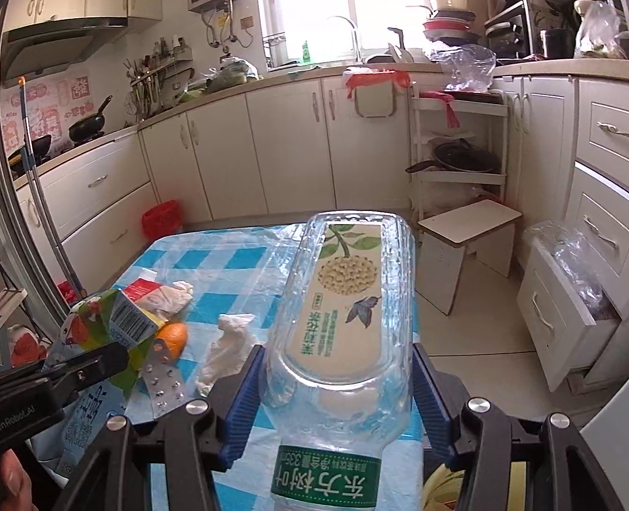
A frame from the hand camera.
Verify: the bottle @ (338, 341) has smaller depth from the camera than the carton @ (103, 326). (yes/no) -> Yes
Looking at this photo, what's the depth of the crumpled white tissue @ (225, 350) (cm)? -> 25.0 cm
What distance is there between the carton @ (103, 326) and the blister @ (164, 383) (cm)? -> 13.9 cm
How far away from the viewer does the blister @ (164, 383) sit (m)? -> 0.244 m
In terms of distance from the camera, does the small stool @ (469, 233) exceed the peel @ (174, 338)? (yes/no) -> Yes
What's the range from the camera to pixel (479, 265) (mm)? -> 998 mm
